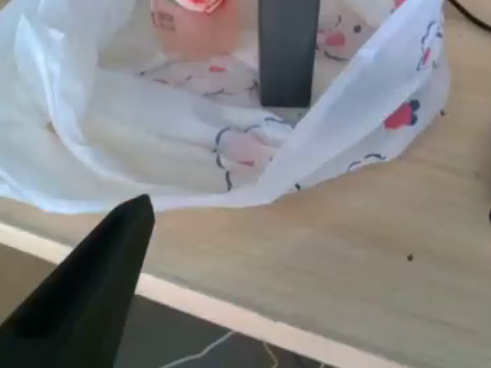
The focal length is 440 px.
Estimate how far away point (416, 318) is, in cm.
18.6
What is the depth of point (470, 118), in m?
0.294
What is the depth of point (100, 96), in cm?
25.0
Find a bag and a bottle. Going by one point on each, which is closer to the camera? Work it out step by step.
Bag: pixel (98, 124), depth ≈ 22.8 cm
Bottle: pixel (195, 10), depth ≈ 29.6 cm
Compare the depths: 22.8 < 29.6
Closer to the camera: bag
